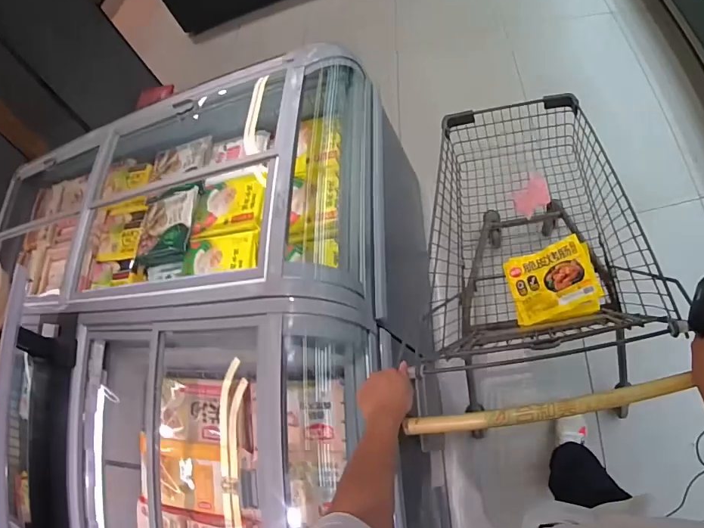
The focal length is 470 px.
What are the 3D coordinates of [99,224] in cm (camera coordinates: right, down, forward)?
(-106.4, -11.5, 172.3)

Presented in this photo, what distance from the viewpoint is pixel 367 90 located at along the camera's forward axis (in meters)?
1.323

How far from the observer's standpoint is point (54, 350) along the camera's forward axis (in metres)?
1.178

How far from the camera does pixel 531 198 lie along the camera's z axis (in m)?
1.230

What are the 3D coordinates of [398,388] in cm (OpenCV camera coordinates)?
(6.4, 18.6, 67.5)

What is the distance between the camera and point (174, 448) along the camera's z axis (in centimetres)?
122.1

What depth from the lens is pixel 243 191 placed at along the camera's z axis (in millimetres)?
1451

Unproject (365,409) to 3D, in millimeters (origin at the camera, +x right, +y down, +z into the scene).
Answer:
(13, 217, 670)

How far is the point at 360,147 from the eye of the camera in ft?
4.094

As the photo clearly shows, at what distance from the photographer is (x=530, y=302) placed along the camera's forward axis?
1.082m

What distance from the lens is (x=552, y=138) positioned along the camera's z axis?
45.99 inches

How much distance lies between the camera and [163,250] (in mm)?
1521
